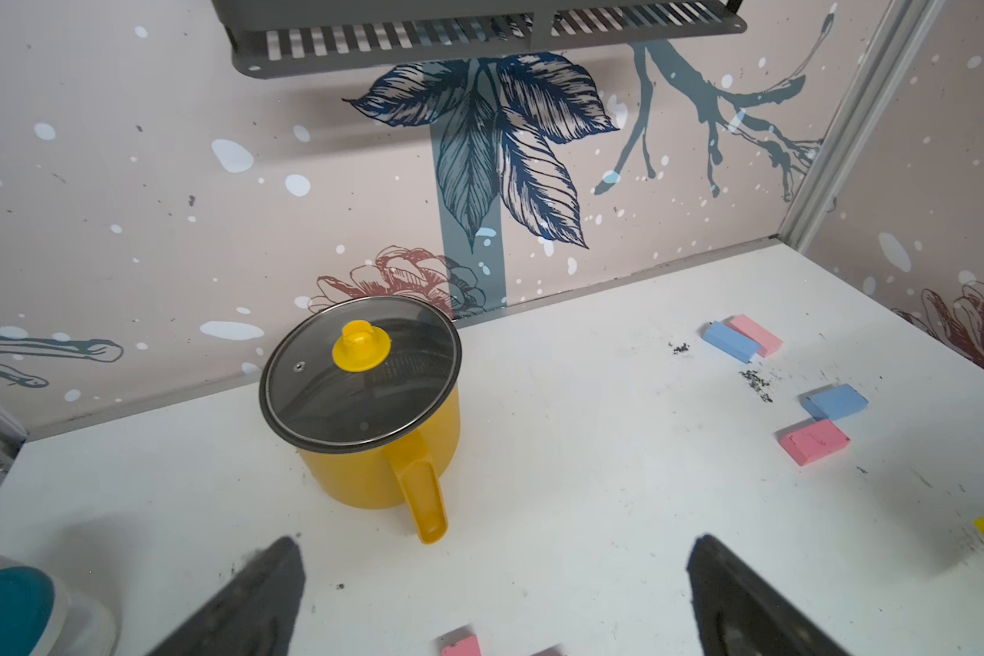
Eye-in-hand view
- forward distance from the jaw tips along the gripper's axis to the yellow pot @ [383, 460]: 6.7 inches
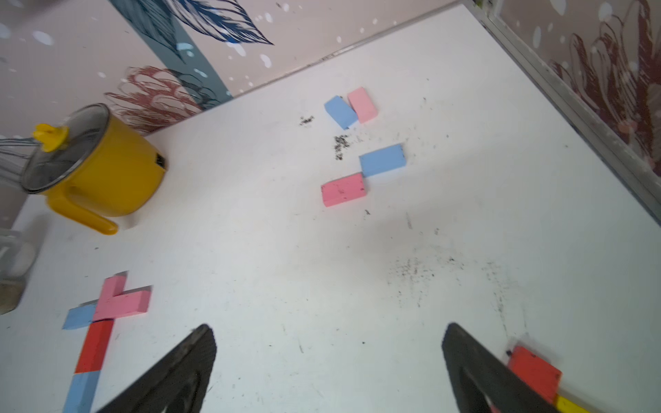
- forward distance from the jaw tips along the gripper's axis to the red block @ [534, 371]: 2.1 inches
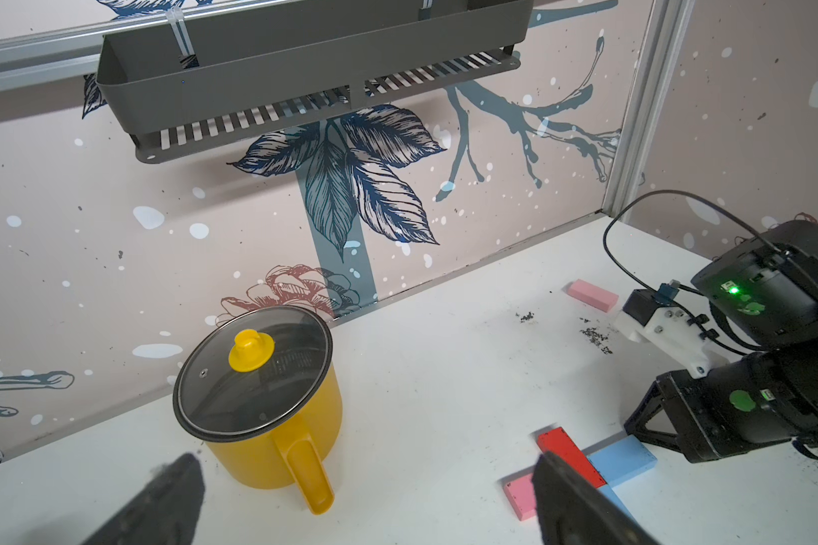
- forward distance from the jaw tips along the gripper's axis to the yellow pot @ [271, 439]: 6.0 inches
